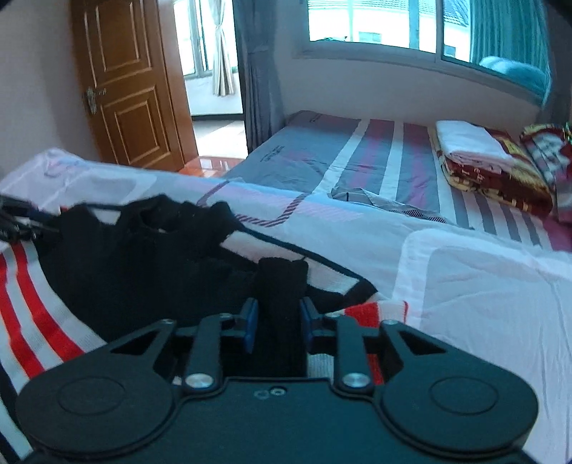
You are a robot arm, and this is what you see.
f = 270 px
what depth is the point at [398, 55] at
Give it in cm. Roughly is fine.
112 cm
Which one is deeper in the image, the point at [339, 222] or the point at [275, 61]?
the point at [275, 61]
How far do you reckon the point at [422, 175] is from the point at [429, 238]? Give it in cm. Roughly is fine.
79 cm
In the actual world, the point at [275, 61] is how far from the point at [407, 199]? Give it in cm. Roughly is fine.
119 cm
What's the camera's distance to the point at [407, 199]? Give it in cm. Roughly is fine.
75 cm
